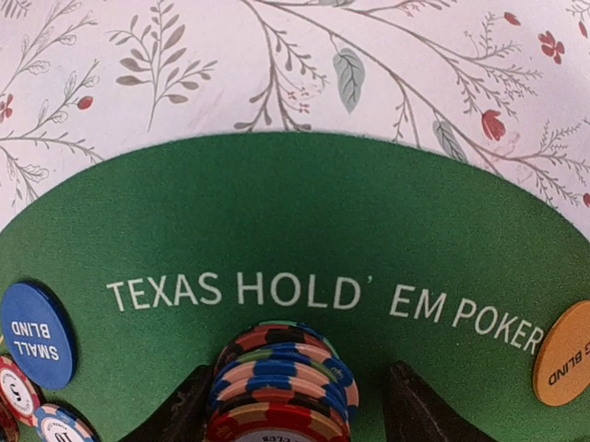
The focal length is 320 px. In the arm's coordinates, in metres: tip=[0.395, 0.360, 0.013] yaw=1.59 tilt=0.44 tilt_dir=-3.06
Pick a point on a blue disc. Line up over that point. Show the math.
Blue disc: at (38, 331)
Spot straight below the gripper: (300, 380)
Gap right in the picture ≈ -0.108 m
Gap up in the picture ≈ 0.009 m
Picture right, in the arm's axes = (cos(yaw), sin(yaw)) = (cos(1.59), sin(1.59)) = (-0.019, 1.000)
Picture up, in the arm's axes = (-sin(yaw), cos(yaw)) = (-1.000, -0.019)
Move = gap right × picture right + gap up × picture up = -0.108 × (-0.019, 1.000) + 0.009 × (-1.000, -0.019) = (-0.007, -0.108) m
New position = tip + move = (0.395, 0.360) + (-0.007, -0.108) = (0.388, 0.252) m
Distance to move = √((-0.007)² + (-0.108)²) = 0.108 m
Already lined up (within 0.02 m)? 0.108 ≥ 0.02, so no
